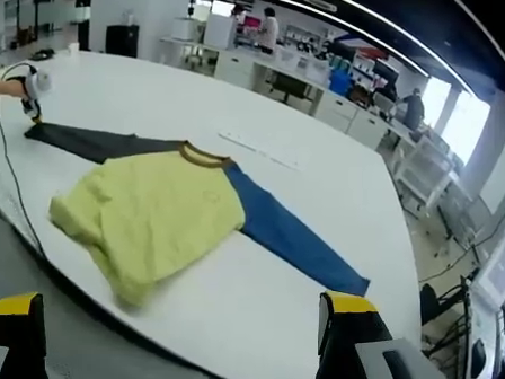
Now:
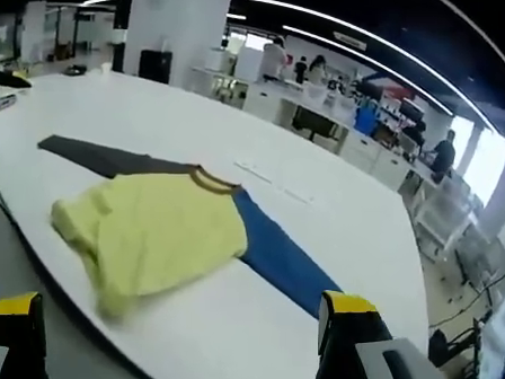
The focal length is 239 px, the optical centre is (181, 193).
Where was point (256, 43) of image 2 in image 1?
[222, 9]
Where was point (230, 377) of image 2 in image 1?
[250, 344]
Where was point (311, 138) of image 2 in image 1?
[286, 100]
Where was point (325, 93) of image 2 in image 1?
[297, 56]
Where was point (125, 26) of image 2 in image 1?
[88, 3]
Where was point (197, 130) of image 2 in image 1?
[177, 103]
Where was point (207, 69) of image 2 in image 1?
[176, 38]
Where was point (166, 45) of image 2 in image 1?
[132, 19]
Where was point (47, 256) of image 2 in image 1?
[54, 255]
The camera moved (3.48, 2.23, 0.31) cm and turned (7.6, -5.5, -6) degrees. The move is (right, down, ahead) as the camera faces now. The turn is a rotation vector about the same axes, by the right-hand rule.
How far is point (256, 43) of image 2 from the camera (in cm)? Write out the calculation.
Match in image 1: (222, 9)
Lens distortion: too large to triangulate
Estimated depth ~ 428.8 cm
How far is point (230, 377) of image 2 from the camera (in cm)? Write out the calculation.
Match in image 1: (250, 344)
Lens distortion: too large to triangulate
Estimated depth ~ 23.8 cm
